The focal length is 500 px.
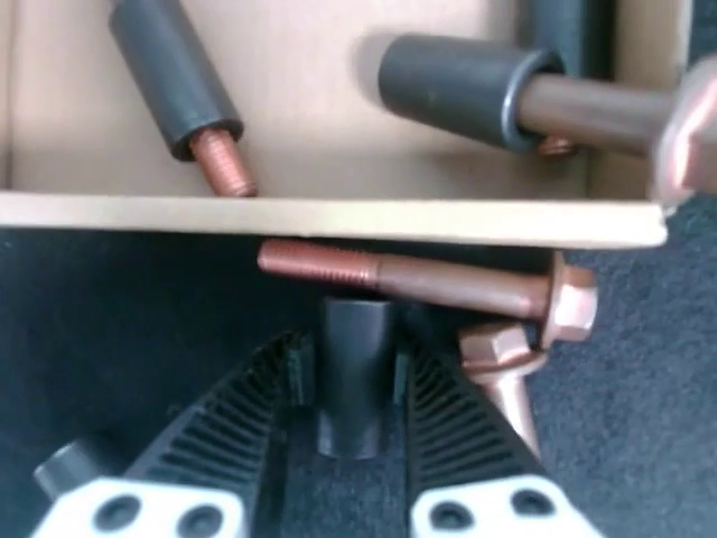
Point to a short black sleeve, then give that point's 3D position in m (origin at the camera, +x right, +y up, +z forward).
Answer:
(353, 388), at (-0.004, -0.027, 0.114)

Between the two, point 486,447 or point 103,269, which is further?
point 103,269

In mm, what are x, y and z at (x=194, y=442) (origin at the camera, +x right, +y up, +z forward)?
(-31, -30, 89)

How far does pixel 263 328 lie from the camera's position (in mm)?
122

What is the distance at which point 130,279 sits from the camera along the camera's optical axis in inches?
4.79

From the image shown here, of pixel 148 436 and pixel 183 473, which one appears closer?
pixel 183 473

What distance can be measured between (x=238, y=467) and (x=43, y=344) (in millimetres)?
70

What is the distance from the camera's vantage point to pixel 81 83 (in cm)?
12.5

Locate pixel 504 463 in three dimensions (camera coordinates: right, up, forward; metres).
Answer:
(0.022, -0.033, 0.085)

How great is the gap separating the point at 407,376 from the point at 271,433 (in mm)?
32

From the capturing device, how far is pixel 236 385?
0.103 metres

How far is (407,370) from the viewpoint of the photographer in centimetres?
11.2

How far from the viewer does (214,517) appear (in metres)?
0.074

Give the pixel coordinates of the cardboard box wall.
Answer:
[336,214]

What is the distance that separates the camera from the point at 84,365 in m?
0.124

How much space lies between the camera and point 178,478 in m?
0.082

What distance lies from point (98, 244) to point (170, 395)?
0.040m

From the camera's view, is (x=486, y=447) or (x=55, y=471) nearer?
(x=486, y=447)

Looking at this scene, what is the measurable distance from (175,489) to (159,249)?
6.2cm
